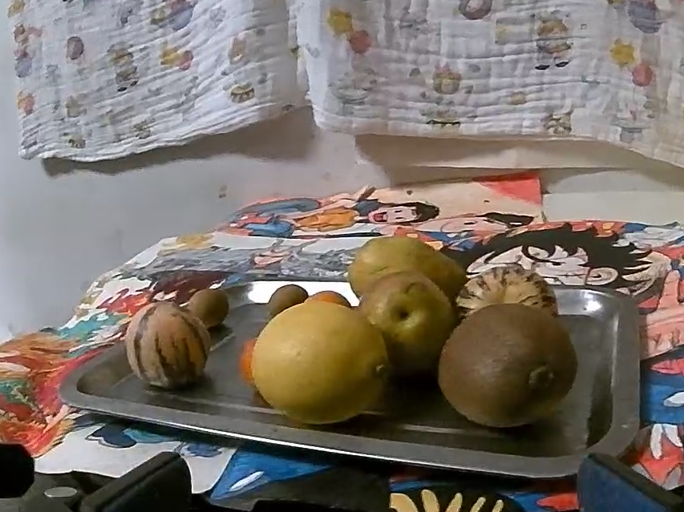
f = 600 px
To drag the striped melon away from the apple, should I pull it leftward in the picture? yes
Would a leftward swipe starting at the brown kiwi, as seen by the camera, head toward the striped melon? yes
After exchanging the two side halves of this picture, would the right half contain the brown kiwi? no
